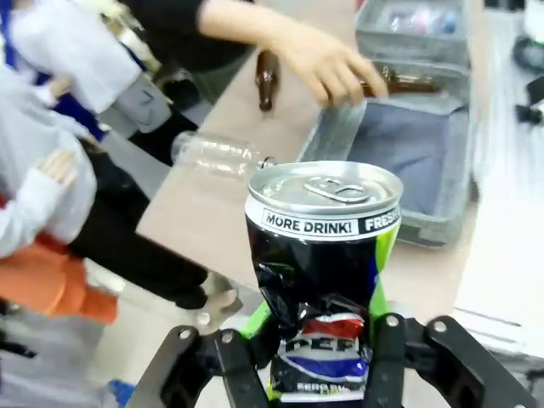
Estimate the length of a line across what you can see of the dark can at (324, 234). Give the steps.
True span ≈ 5.9 cm
Opposite edges: (324, 161), (324, 312)
Apparent span = 312 − 161 = 151 px
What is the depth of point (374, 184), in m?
0.107
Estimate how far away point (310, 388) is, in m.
0.100
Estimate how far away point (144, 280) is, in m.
0.885
